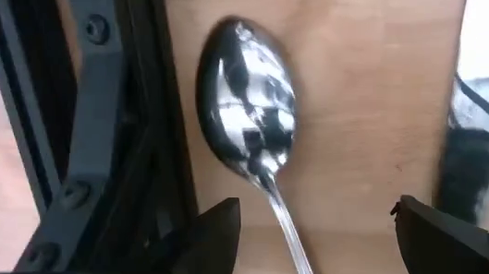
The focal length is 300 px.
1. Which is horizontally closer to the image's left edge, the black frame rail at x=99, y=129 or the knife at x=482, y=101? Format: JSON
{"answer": "the black frame rail"}
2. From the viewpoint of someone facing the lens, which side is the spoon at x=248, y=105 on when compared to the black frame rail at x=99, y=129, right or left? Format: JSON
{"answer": "left"}
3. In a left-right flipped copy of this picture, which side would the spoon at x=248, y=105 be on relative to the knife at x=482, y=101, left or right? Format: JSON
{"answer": "right"}
